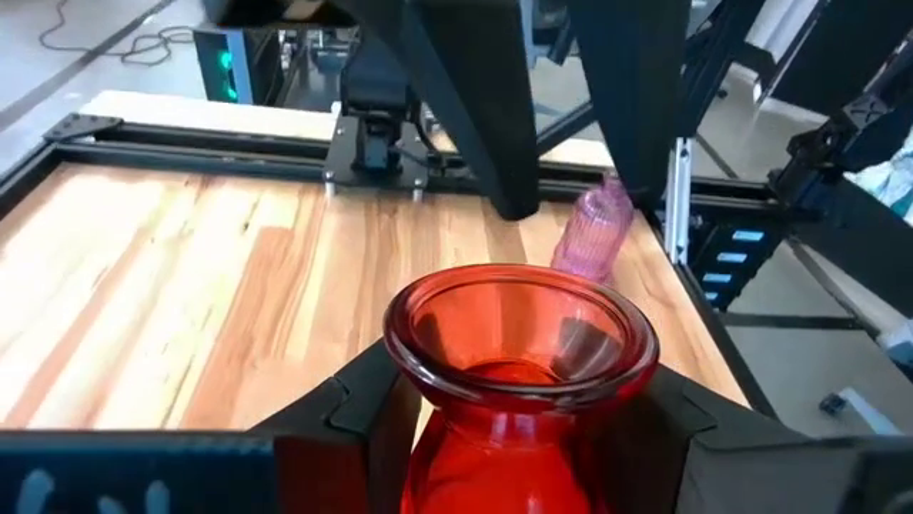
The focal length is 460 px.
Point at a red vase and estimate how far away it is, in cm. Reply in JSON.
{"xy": [524, 349], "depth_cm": 9.4}
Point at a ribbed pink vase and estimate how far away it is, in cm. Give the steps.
Pixel: (601, 220)
Edge pixels: (571, 218), (623, 237)
Size in pixels = sqrt((623 - 571)^2 + (237 - 218)^2) = 55 px
Physical size ≈ 5.5 cm
Distance = focal length * physical size / size in pixels = 460 * 5.5 / 55 = 46.0 cm
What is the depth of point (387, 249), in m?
0.51
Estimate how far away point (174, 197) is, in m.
0.52
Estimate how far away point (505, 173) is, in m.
0.10
